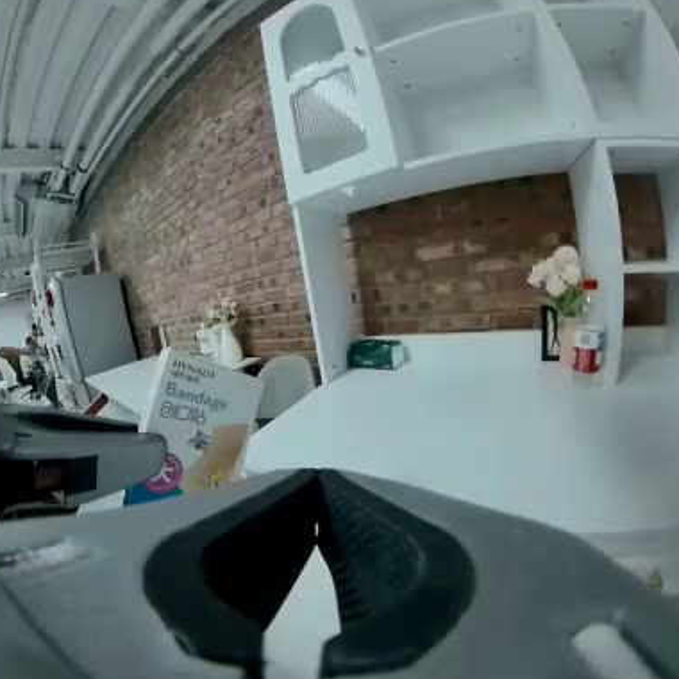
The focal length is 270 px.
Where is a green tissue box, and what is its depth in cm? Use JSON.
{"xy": [372, 352], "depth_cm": 83.5}
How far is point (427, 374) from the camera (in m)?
0.718
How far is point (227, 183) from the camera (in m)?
1.213
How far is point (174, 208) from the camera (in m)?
1.484
